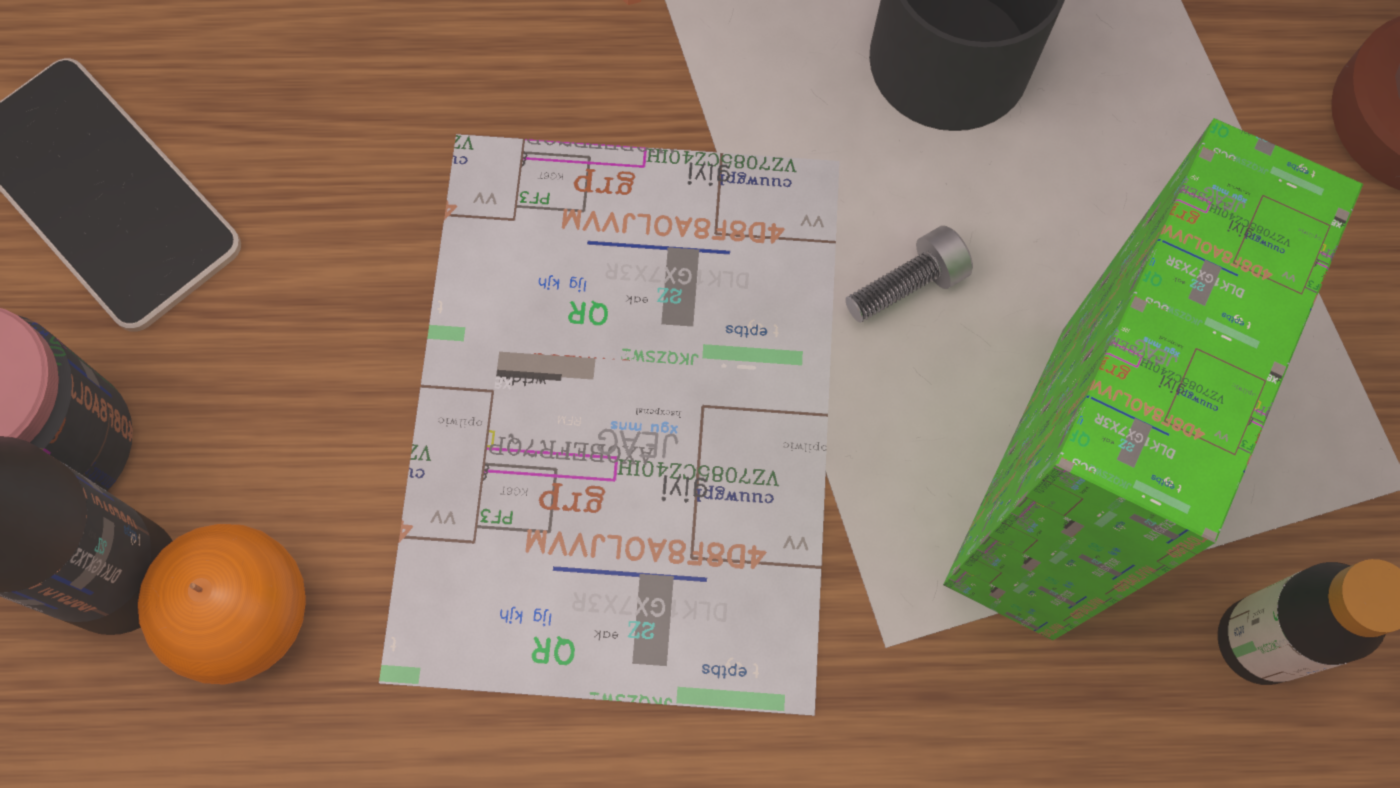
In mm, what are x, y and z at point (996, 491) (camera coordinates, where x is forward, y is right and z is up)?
(661, 138, -45)

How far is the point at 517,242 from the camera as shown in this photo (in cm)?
75.6

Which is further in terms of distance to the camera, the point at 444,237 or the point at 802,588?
the point at 444,237

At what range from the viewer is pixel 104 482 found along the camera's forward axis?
699mm

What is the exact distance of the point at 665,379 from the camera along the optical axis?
0.733 meters

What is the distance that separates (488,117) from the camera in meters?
0.781

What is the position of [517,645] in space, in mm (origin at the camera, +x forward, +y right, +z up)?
(689, -89, -122)

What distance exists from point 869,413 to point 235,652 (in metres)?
0.327

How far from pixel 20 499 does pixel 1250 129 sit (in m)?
0.642

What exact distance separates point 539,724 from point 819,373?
0.226m

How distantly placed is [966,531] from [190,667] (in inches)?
14.69

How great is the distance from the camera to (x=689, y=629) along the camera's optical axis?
27.26 inches

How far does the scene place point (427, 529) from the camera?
0.707m

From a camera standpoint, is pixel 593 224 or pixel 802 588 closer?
pixel 802 588

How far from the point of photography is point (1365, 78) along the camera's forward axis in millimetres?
755

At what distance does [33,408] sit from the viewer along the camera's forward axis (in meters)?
0.621

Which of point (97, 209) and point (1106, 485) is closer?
point (1106, 485)
